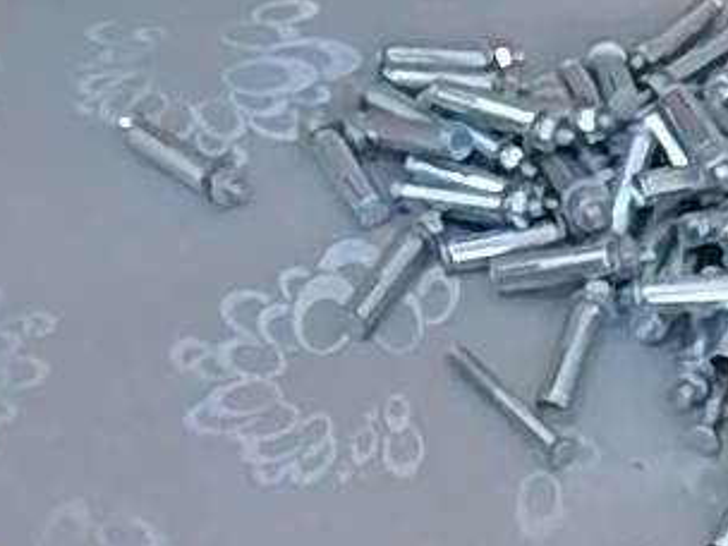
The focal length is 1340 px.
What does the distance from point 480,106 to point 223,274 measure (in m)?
0.11

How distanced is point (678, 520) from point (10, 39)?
315mm

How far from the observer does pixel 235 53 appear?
53.1cm

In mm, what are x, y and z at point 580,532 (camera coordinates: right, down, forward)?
(65, 79, 398)

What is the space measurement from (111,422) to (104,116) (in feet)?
0.44

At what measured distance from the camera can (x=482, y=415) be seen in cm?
42.7

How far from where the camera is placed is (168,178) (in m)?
0.49

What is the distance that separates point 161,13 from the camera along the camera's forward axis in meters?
0.54

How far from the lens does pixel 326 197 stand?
1.586ft

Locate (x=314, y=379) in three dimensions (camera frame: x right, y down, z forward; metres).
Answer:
(-0.015, 0.035, 0.440)

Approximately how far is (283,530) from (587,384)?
0.350 feet

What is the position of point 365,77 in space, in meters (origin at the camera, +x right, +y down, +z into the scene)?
(0.001, -0.073, 0.511)

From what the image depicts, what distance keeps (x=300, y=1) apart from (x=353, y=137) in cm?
8.6

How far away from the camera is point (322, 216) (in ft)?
1.57

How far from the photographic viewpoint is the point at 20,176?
498 mm

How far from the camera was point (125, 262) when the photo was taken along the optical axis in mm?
471

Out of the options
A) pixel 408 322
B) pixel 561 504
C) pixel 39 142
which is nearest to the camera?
pixel 561 504

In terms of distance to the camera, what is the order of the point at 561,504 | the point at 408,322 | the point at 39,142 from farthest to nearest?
1. the point at 39,142
2. the point at 408,322
3. the point at 561,504

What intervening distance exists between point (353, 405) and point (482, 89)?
0.14m

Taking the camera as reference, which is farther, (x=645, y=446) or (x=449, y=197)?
(x=449, y=197)

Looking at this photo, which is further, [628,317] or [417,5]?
[417,5]

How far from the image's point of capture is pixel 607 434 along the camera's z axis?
0.42 m
